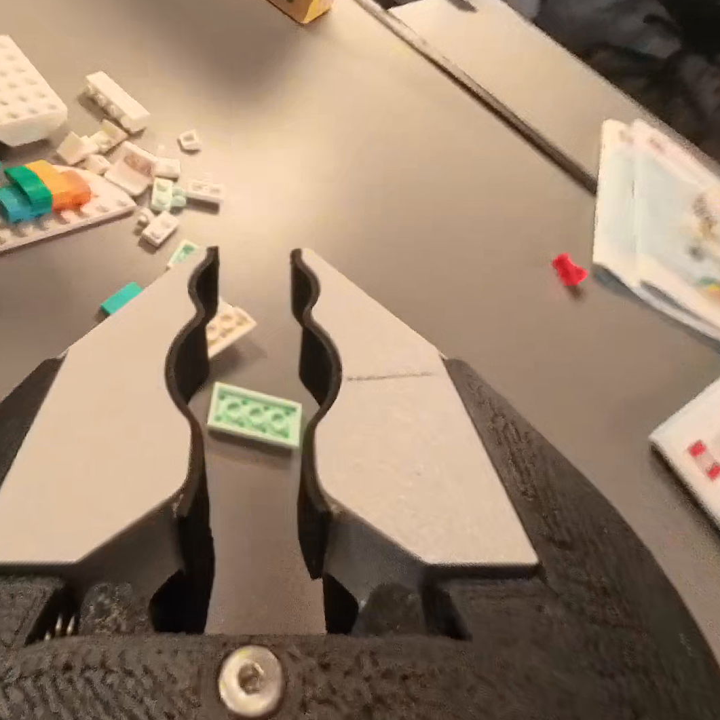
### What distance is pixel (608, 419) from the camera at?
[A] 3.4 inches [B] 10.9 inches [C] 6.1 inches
B

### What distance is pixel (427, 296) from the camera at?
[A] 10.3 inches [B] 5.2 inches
A

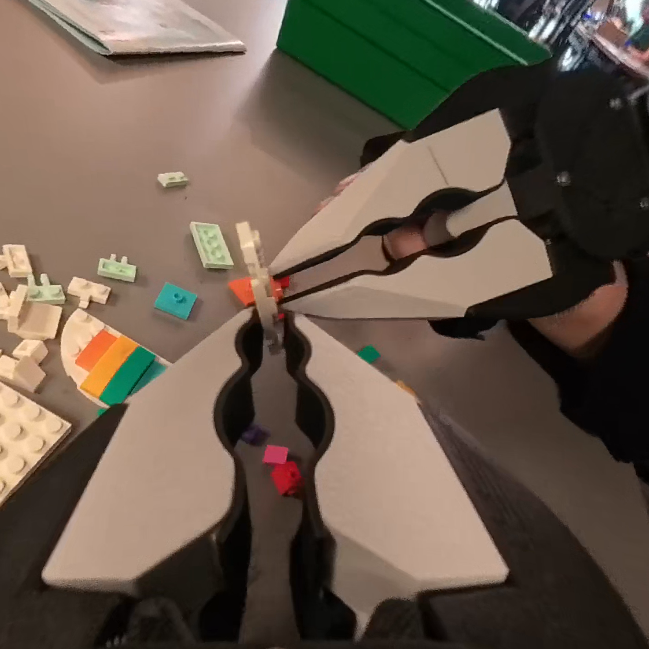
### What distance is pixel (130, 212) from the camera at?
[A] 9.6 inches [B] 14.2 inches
A

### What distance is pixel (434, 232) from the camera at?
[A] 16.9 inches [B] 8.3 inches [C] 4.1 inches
B

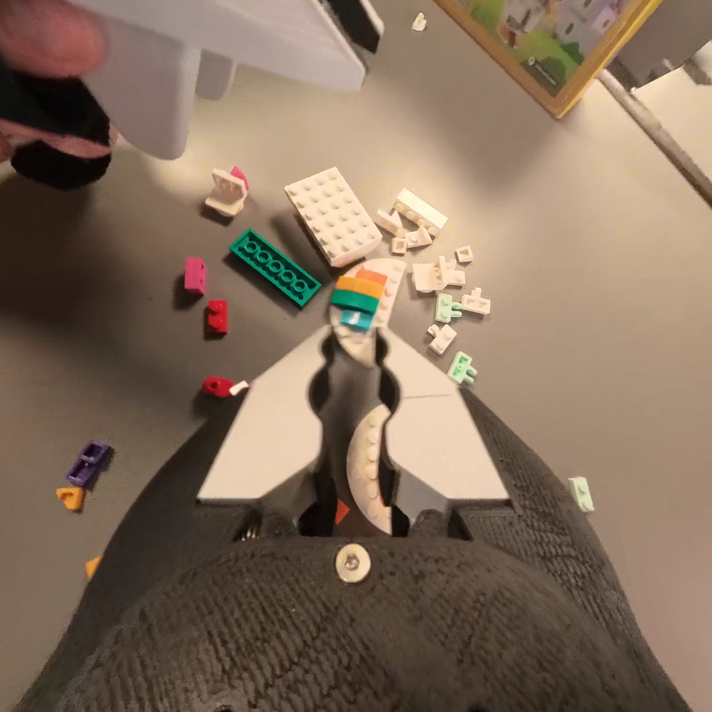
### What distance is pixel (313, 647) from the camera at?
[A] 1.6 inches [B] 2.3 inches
A

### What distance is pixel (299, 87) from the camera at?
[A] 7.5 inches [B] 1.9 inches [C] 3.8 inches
A

